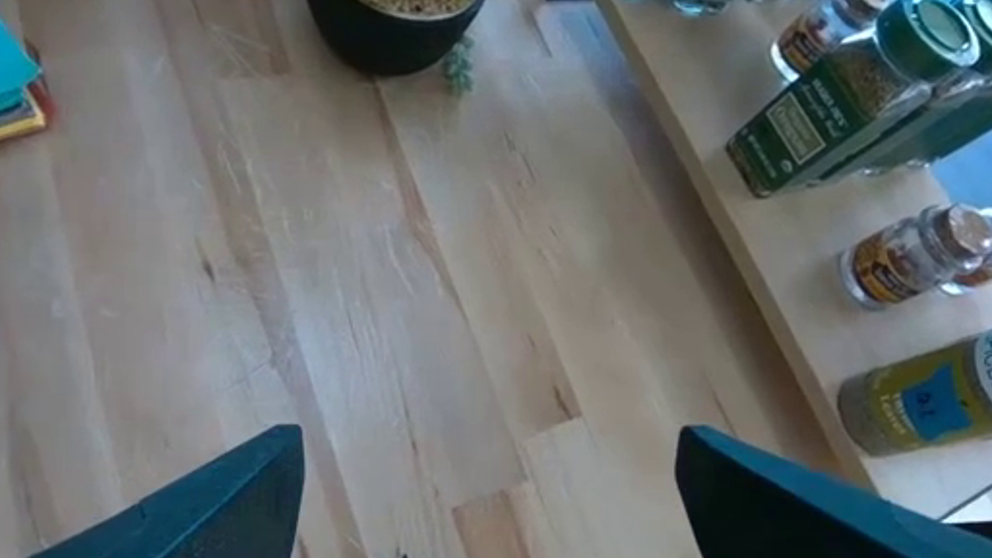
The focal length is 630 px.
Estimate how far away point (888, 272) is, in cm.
34.0
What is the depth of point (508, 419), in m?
0.315
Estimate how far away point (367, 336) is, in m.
0.308
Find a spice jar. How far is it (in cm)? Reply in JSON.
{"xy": [932, 247], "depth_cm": 32.0}
